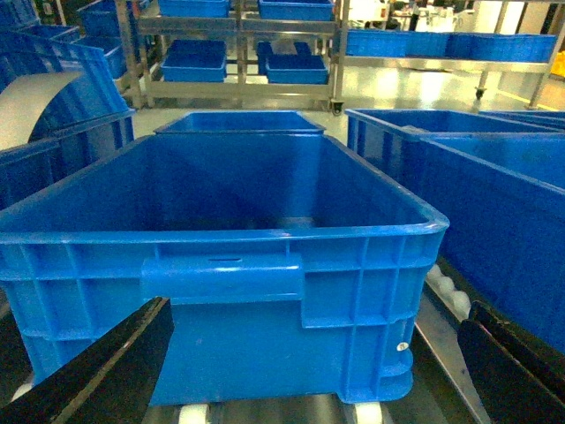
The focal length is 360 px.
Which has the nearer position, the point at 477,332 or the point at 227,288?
the point at 477,332

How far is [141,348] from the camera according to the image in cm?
8.6

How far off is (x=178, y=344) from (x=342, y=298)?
0.414 ft

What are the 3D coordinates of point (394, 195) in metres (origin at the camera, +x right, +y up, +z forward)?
(0.100, 0.023, 0.341)

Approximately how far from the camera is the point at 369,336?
0.28 m

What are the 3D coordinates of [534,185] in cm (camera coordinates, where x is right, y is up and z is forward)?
(25.3, 3.6, 36.4)

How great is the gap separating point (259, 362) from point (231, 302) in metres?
0.08

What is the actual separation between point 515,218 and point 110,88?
3.083ft

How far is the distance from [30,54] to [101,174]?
41.1 cm

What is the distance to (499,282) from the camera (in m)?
0.43

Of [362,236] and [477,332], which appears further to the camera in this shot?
[362,236]

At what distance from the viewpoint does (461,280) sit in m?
0.53

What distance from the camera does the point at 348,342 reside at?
281mm

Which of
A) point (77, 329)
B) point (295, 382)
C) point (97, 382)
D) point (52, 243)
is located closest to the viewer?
point (97, 382)

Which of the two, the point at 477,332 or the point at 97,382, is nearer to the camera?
the point at 97,382

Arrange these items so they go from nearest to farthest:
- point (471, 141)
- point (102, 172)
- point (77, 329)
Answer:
1. point (77, 329)
2. point (102, 172)
3. point (471, 141)

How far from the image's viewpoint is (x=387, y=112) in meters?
1.04

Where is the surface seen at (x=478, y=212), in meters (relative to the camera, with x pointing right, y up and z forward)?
(0.249, 0.010, 0.464)

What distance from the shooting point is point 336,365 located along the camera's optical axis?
29.2 cm

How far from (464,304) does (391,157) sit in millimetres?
382

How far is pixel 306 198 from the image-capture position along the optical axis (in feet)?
2.19

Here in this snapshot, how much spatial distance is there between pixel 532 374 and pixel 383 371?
241 mm

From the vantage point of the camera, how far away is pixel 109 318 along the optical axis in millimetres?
252
